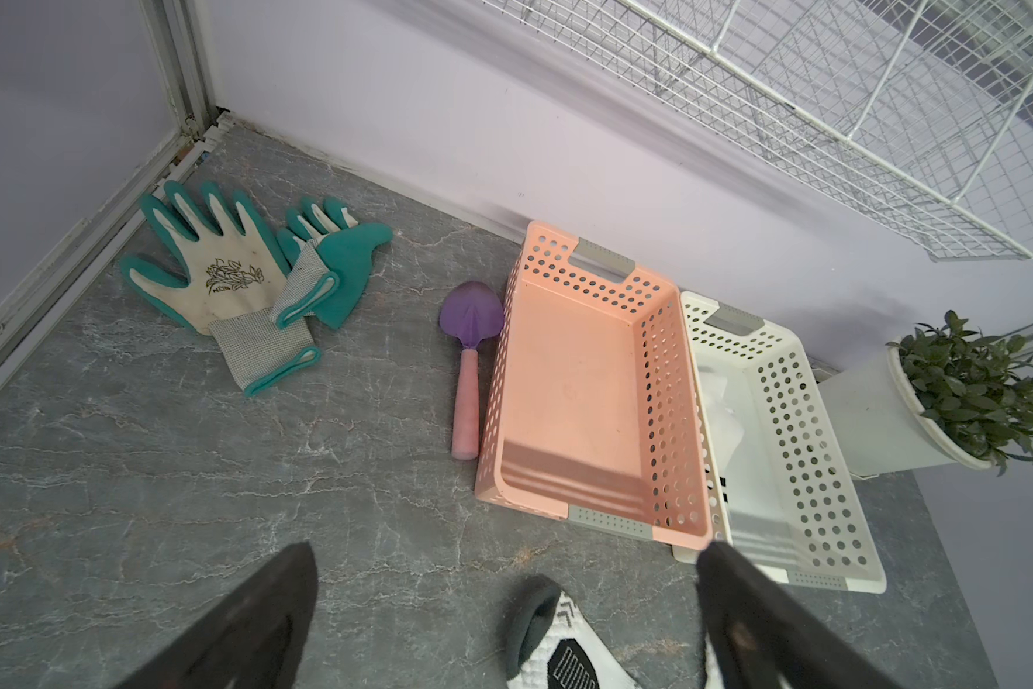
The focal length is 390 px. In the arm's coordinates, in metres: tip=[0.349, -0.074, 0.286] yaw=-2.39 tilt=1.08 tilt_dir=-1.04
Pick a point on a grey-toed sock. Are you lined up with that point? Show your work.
Grey-toed sock: at (565, 659)
Going straight down, the gripper lands at: (367, 599)
Error right in the picture ≈ 0.158 m
Error up in the picture ≈ -0.039 m
Picture right, in the arm's axes = (cos(yaw), sin(yaw)) = (cos(-2.39), sin(-2.39)) = (-0.731, -0.683)
Picture up, in the arm's axes = (-sin(yaw), cos(yaw)) = (0.683, -0.731)
Move = error right * picture right + error up * picture up = 0.158 * (-0.731, -0.683) + (-0.039) * (0.683, -0.731) = (-0.142, -0.079) m
Goal = tip + move = (0.349, -0.074) + (-0.142, -0.079) = (0.207, -0.153) m
Distance to move = sqrt((-0.142)^2 + (-0.079)^2) = 0.162 m
Lined up (within 0.02 m)? 0.162 >= 0.02, so no
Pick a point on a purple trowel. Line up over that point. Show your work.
Purple trowel: at (470, 337)
Going straight down, the gripper lands at: (367, 599)
Error right in the picture ≈ 0.066 m
Error up in the picture ≈ 0.223 m
Picture right, in the arm's axes = (cos(yaw), sin(yaw)) = (cos(-2.39), sin(-2.39)) = (-0.731, -0.683)
Picture up, in the arm's axes = (-sin(yaw), cos(yaw)) = (0.683, -0.731)
Move = error right * picture right + error up * picture up = 0.066 * (-0.731, -0.683) + 0.223 * (0.683, -0.731) = (0.104, -0.208) m
Goal = tip + move = (0.349, -0.074) + (0.104, -0.208) = (0.453, -0.282) m
Distance to move = sqrt(0.104^2 + (-0.208)^2) = 0.233 m
Lined up before moving (within 0.02 m)? 0.233 >= 0.02, so no
